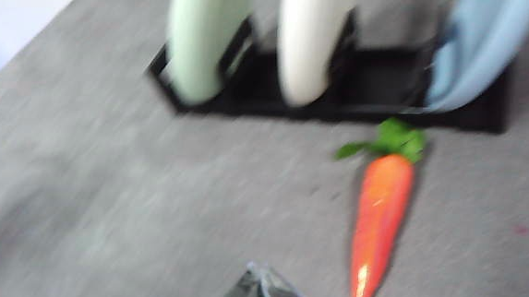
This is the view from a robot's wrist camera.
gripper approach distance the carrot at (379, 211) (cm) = 21.7
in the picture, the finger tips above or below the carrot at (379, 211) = below
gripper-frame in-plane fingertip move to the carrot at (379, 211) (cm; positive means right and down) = (10.4, 7.0)
